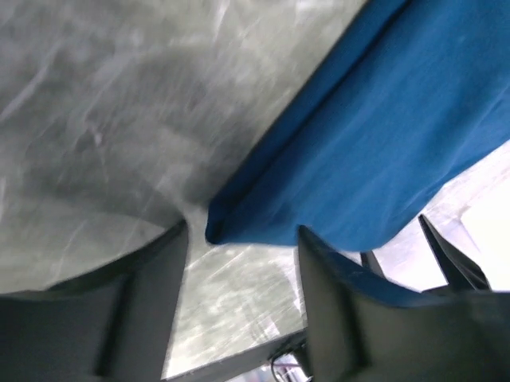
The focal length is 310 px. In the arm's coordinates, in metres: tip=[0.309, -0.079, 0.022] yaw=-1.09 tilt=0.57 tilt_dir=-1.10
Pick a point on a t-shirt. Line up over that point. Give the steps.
T-shirt: at (382, 135)
Going straight down, the gripper lands at: (241, 230)
Error right in the picture ≈ 0.087 m
Error up in the picture ≈ 0.020 m
Picture right, in the arm's axes = (cos(yaw), sin(yaw)) = (cos(-1.09), sin(-1.09)) = (0.462, -0.887)
Picture up, in the arm's axes = (-sin(yaw), cos(yaw)) = (0.887, 0.462)
Move = error right × picture right + error up × picture up = 0.087 × (0.462, -0.887) + 0.020 × (0.887, 0.462) = (0.058, -0.068) m
New position = tip + move = (0.309, -0.079) + (0.058, -0.068) = (0.367, -0.147) m
Distance to move = √(0.058² + (-0.068)²) = 0.089 m
Lined up already (within 0.02 m)? 0.089 ≥ 0.02, so no
